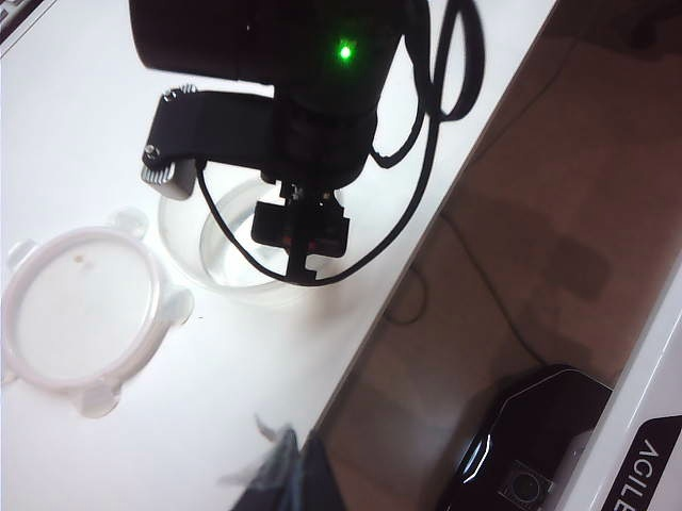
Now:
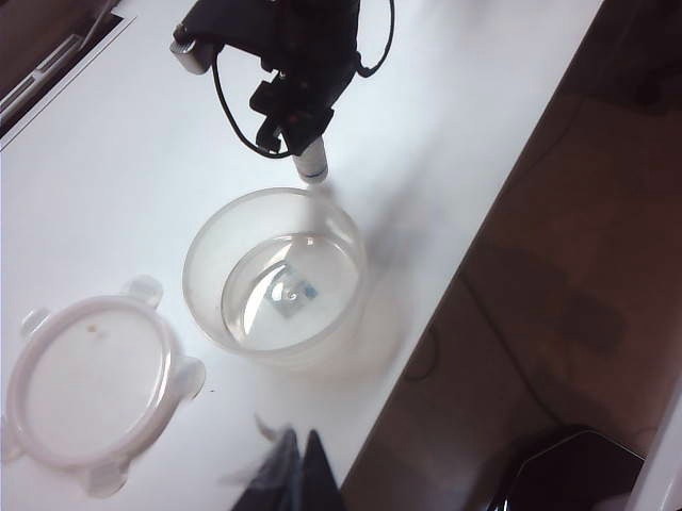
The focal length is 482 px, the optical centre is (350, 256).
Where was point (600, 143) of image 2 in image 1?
[593, 87]
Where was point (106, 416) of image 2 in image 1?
[96, 342]
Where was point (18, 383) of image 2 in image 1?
[8, 312]
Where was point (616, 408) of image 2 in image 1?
[597, 348]
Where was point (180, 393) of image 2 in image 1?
[170, 319]
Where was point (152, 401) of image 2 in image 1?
[142, 327]
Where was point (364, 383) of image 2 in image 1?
[350, 308]
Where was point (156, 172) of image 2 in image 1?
[137, 104]
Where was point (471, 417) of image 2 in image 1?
[457, 358]
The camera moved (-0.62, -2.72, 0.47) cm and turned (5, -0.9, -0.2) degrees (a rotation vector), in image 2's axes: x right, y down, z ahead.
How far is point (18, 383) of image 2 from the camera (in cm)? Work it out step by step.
Same point in image 1: (8, 312)
Lens distortion: small
Without the rotation = (8, 312) rotated by (-5, 0.9, 0.2) degrees = (14, 353)
Parallax in y = 353 - 383 = -30 px
Pixels from centre = 353 - 256 = 97 px
Depth = (focal length · move down - pixels from centre · move ahead) / parallax = (482 · (-2.72) - 97 · 0.47) / (-30) = (-1311.04 - 45.59) / (-30) = -1356.63 / (-30) = 45.2 cm
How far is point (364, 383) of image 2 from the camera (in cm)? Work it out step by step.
Same point in image 1: (350, 308)
Lens distortion: small
Without the rotation = (350, 308) rotated by (-5, 0.9, 0.2) degrees = (357, 351)
Parallax in y = 351 - 383 = -32 px
Pixels from centre = 351 - 256 = 95 px
Depth = (focal length · move down - pixels from centre · move ahead) / parallax = (482 · (-2.72) - 95 · 0.47) / (-32) = (-1311.04 - 44.65) / (-32) = -1355.69 / (-32) = 42.4 cm
